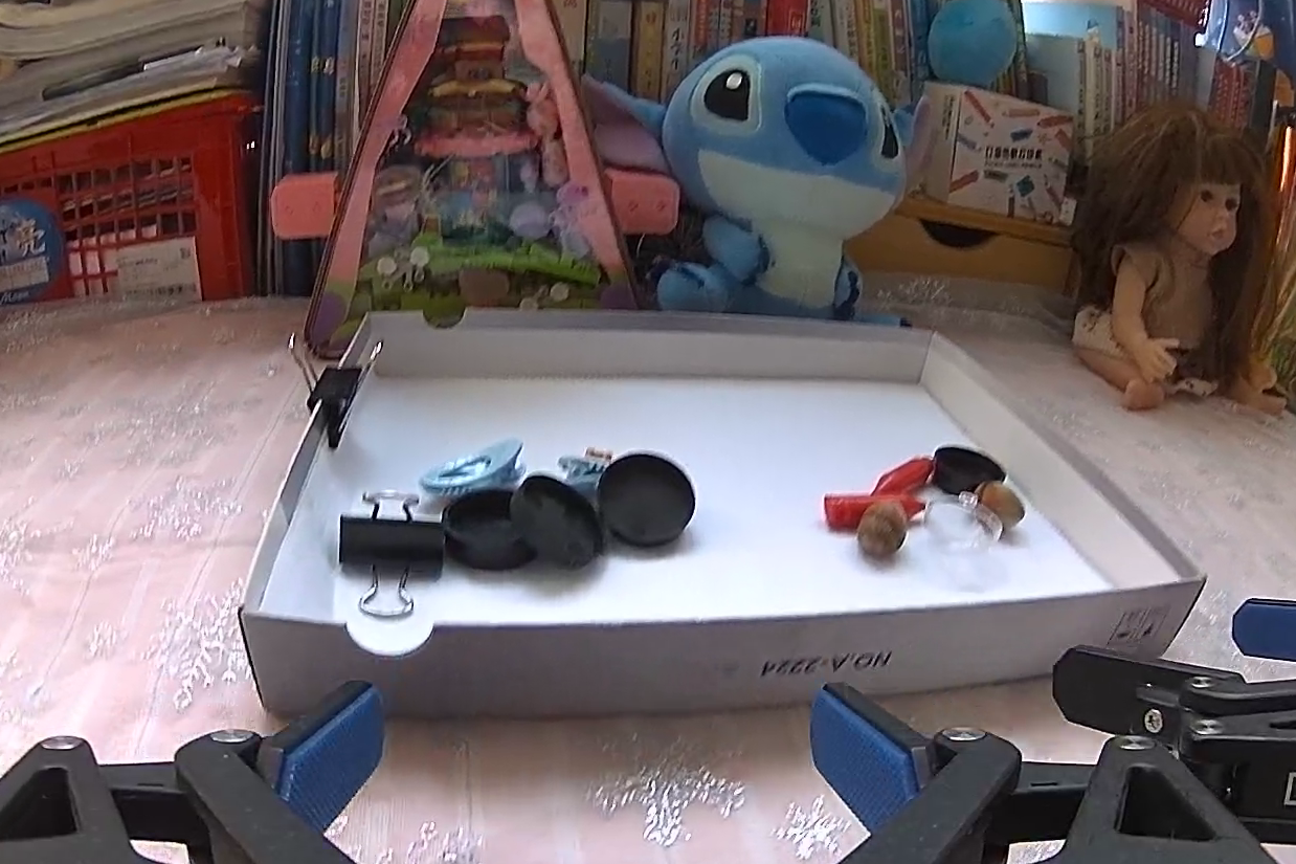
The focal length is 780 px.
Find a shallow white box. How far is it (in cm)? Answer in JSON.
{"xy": [766, 617], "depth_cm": 18.5}
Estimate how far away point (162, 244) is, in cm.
42.6
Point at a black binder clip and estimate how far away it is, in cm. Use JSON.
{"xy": [331, 384], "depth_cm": 28.1}
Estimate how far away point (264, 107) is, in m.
0.420
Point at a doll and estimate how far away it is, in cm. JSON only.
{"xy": [1174, 209], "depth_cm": 42.5}
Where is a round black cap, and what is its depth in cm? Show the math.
Pixel: (645, 499)
Edges: (597, 500), (695, 500)
Size in pixels = 695 − 597 = 98 px
Actual size ≈ 3.4 cm
Depth = focal length × actual size / size in pixels = 780 × 3.4 / 98 = 27.1 cm
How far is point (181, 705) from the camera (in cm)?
18.5
